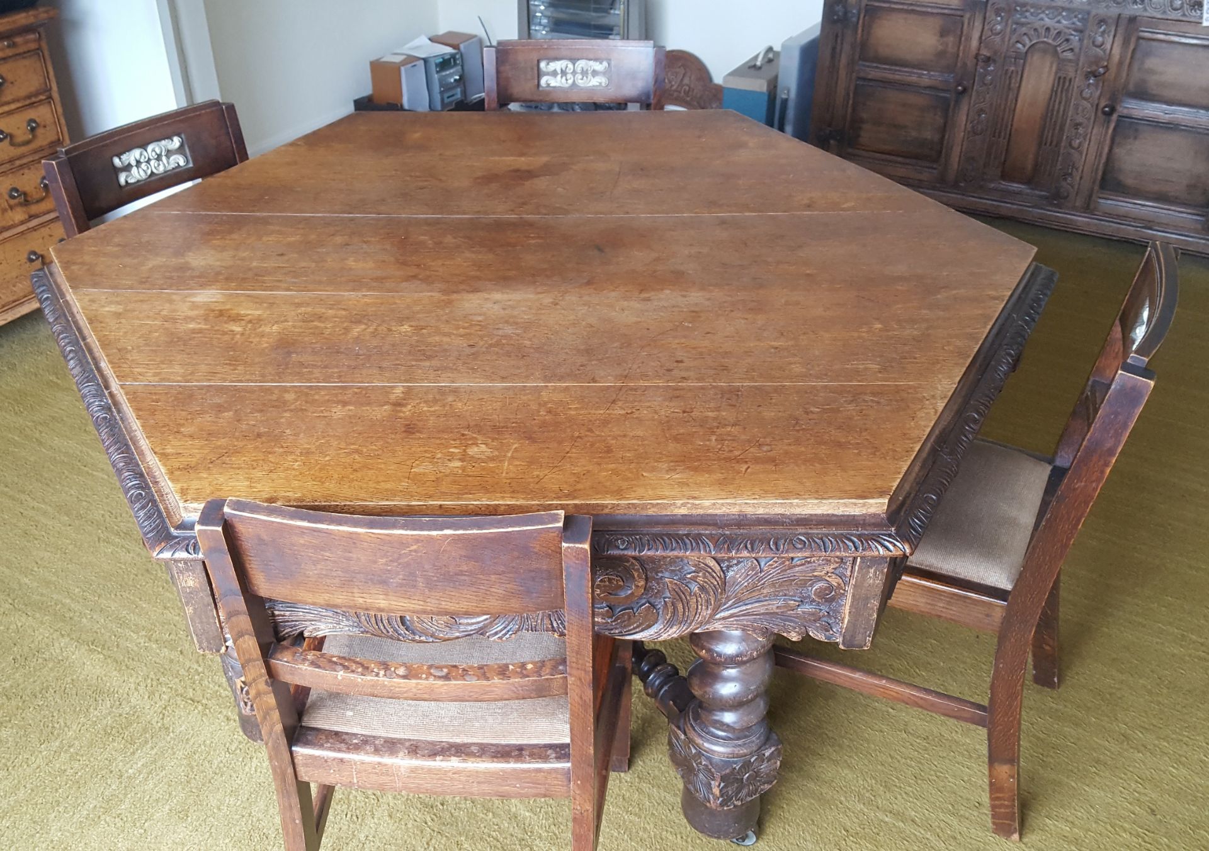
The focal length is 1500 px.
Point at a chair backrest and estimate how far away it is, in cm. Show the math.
Location: (397, 590)
Edges: (211, 576), (589, 605)
Apparent span = √((589 − 211)² + (605 − 576)²) = 379 px
Real span ≈ 39.6 cm
Distance from the camera = focal length × real span / apparent span = 1500 × 39.6 / 379 = 156.7 cm
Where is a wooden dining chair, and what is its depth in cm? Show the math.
Location: (1022, 538)
Edges: (939, 712), (1167, 248)
Apparent span = √((1167 − 939)² + (712 − 248)²) = 517 px
Real span ≈ 73.1 cm
Distance from the camera = focal length × real span / apparent span = 1500 × 73.1 / 517 = 212.1 cm
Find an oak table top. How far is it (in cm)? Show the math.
Location: (538, 321)
Edges: (81, 315), (1002, 307)
Apparent span = √((1002 − 81)² + (315 − 307)²) = 921 px
Real span ≈ 130.8 cm
Distance from the camera = focal length × real span / apparent span = 1500 × 130.8 / 921 = 213.0 cm
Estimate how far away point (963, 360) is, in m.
2.015
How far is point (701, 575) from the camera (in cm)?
178.5
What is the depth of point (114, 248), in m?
2.346
